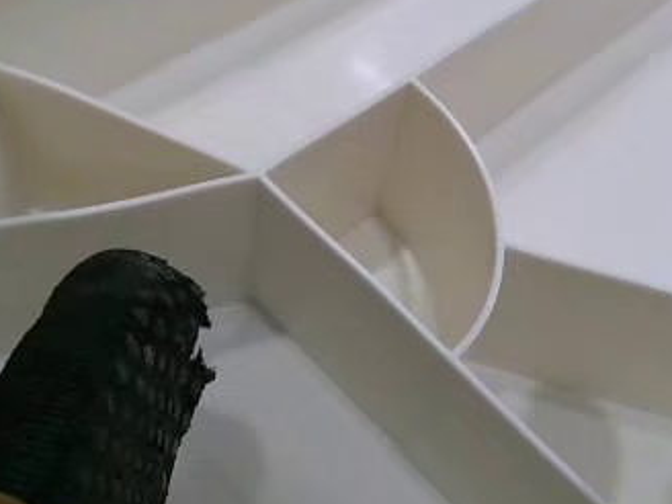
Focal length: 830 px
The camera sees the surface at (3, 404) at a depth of 7.1 centimetres.
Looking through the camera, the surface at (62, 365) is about 7.4 centimetres away.
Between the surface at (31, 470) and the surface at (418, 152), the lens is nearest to the surface at (31, 470).
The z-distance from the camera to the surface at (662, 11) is 23.8 centimetres.
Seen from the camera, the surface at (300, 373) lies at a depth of 15.7 centimetres.
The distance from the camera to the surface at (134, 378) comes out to 7.7 centimetres.
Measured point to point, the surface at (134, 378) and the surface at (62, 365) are 0.6 centimetres apart.
